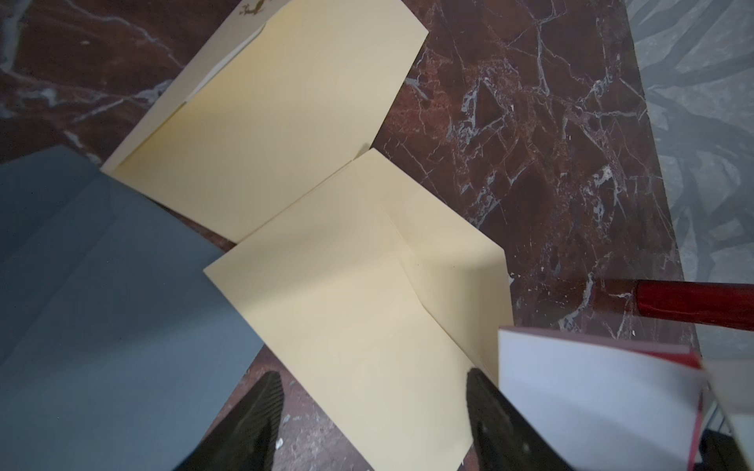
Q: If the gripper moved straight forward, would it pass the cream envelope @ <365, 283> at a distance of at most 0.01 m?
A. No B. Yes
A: A. No
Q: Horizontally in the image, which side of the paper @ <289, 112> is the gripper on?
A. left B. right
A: B. right
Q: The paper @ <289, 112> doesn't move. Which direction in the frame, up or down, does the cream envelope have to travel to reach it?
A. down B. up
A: B. up
